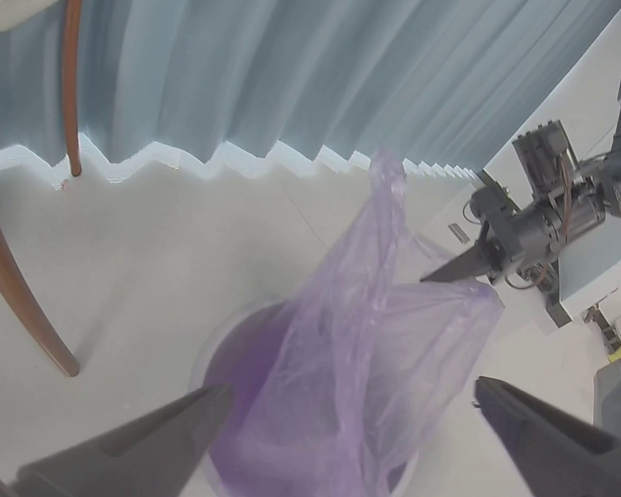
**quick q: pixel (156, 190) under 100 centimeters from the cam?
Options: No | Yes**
Yes

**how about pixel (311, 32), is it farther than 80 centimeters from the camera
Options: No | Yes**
No

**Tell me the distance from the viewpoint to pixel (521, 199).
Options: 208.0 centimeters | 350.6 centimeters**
208.0 centimeters

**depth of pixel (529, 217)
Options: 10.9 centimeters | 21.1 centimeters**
21.1 centimeters

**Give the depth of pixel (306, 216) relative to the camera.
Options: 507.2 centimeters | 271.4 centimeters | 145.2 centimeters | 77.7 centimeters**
77.7 centimeters

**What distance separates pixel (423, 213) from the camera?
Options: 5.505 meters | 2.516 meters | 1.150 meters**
1.150 meters

